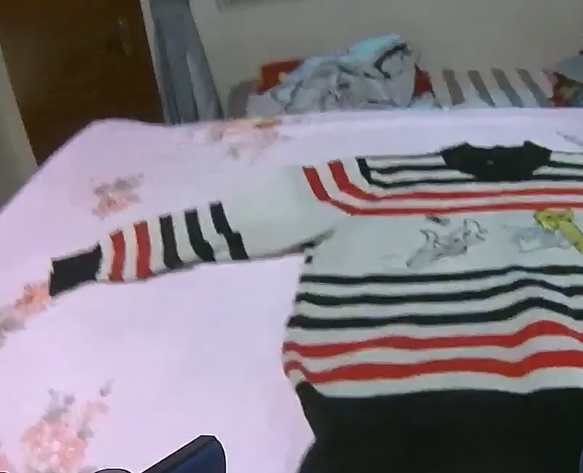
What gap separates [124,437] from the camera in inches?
16.61

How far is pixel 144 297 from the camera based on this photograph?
0.59m

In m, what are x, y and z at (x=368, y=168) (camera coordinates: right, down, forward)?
(0.105, -0.095, 0.743)

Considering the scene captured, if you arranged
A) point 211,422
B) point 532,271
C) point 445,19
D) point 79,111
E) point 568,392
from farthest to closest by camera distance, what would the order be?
point 79,111 > point 445,19 > point 532,271 > point 211,422 > point 568,392

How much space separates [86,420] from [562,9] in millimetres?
2217

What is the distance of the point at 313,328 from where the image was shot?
1.604ft

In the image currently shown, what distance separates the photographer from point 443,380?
0.40 m

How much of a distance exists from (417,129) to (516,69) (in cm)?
145.7

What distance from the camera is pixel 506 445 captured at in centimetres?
33.8

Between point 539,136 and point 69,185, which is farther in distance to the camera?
point 69,185

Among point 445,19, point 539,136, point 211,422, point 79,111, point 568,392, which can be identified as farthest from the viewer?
point 79,111

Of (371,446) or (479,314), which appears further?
(479,314)

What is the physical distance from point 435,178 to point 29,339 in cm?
54.2

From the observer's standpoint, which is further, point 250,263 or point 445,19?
point 445,19

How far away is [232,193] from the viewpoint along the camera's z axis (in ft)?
2.51

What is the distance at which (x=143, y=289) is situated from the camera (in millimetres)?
600

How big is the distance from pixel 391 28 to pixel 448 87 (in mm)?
374

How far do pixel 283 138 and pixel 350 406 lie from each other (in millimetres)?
589

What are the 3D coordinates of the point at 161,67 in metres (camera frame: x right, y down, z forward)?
(-0.565, -0.712, 2.158)

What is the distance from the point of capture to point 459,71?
6.713ft

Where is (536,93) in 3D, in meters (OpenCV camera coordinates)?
(0.846, -0.540, 1.751)

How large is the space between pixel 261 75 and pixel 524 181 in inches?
59.49

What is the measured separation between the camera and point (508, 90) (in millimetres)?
1809
